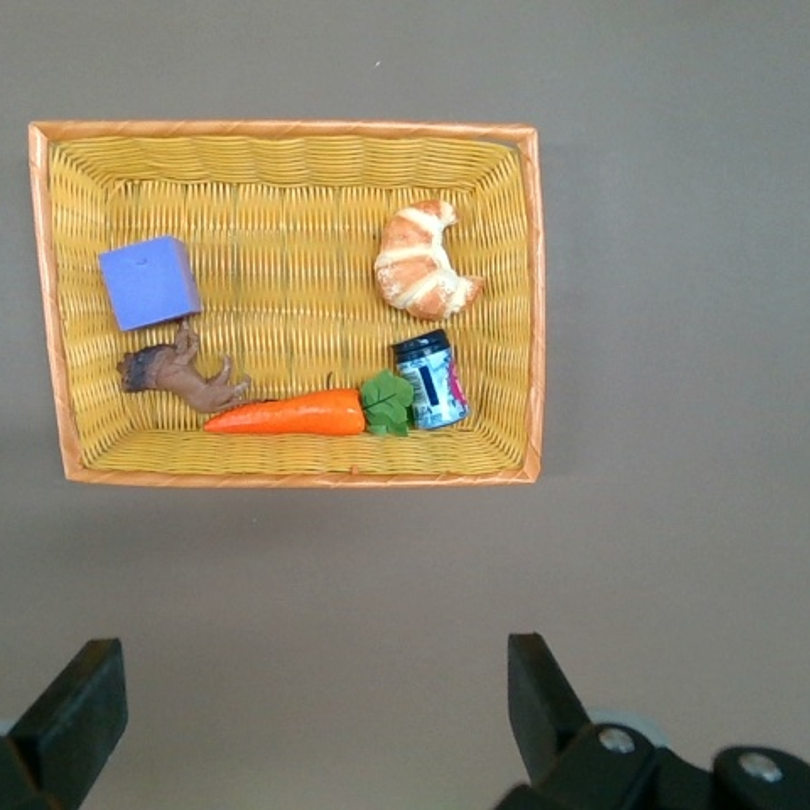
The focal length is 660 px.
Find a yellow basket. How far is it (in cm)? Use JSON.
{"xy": [280, 206], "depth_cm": 55.4}
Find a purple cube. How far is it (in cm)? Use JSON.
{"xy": [149, 279], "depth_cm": 50.4}
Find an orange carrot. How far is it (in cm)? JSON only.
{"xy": [329, 412], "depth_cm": 55.4}
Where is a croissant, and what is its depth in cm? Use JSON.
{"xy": [419, 282], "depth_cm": 53.1}
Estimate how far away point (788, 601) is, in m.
0.615
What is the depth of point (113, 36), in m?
0.540
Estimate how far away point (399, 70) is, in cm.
54.9
